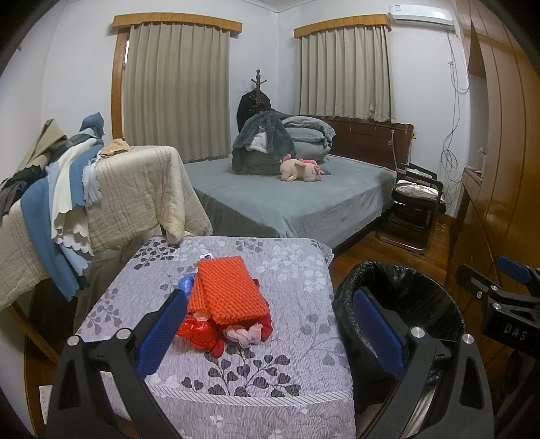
1. I want to know how far the point at 226,290 is from the camera.
1.1 ft.
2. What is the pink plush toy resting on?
The pink plush toy is resting on the bed.
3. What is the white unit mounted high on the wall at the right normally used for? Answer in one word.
Cooling
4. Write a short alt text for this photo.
Robot grippers reach toward a patterned table with a small pile of colourful items in a bedroom.
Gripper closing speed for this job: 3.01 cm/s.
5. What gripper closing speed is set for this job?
The gripper closing speed is set to 3.01 cm/s.
